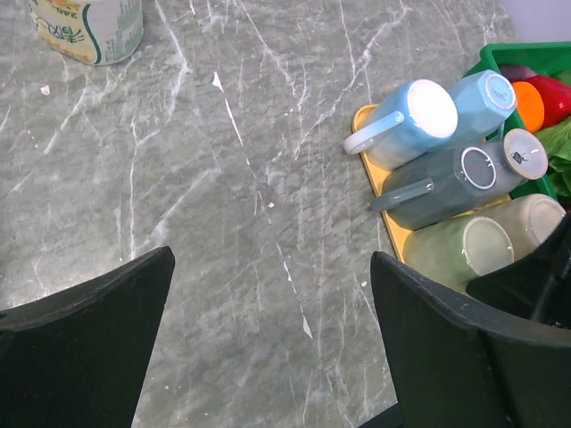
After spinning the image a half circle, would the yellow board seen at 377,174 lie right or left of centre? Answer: left
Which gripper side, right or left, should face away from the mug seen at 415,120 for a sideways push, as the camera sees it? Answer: left
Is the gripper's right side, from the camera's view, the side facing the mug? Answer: yes
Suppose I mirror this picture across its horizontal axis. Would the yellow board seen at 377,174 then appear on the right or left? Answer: right
